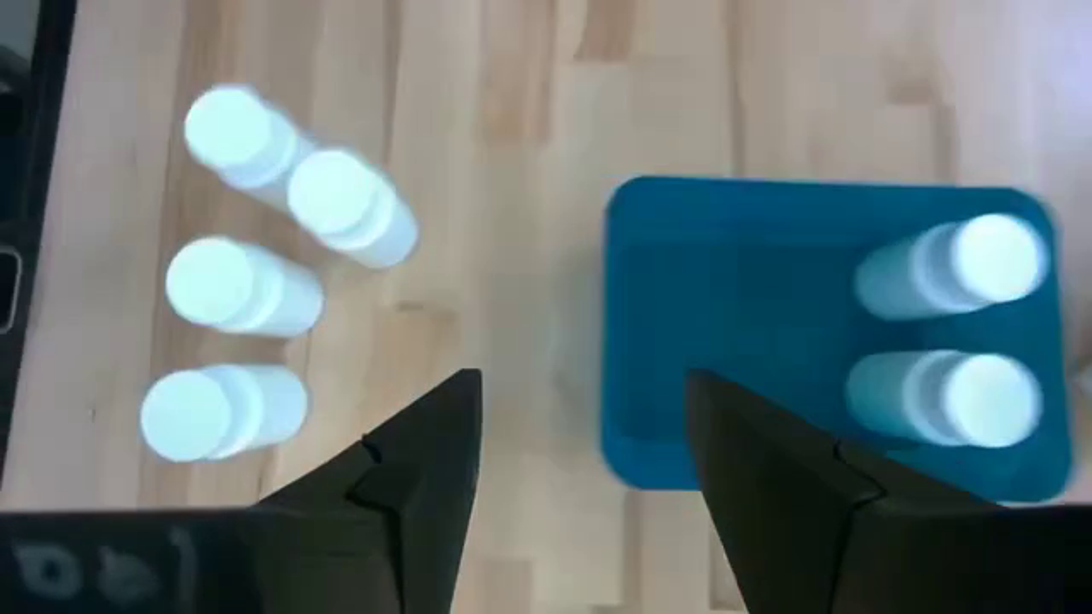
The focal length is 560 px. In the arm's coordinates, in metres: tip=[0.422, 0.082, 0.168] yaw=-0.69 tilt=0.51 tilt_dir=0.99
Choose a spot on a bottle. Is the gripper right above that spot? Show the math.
Bottle: at (964, 266)
Where the gripper would land: (585, 392)
Offset right in the image ≈ 0.153 m
Offset up in the image ≈ 0.051 m
Image right, in the arm's axes = (cos(yaw), sin(yaw)) = (cos(-0.69), sin(-0.69)) = (0.771, -0.637)
Image up, in the arm's axes = (-sin(yaw), cos(yaw)) = (0.637, 0.771)
Move = offset right × image right + offset up × image up = 0.153 × (0.771, -0.637) + 0.051 × (0.637, 0.771) = (0.150, -0.058) m
New position = tip + move = (0.422, 0.082) + (0.150, -0.058) = (0.572, 0.024) m
Length of the move = √(0.150² + (-0.058)²) = 0.161 m
Lined up (within 0.02 m)? 0.161 ≥ 0.02, so no
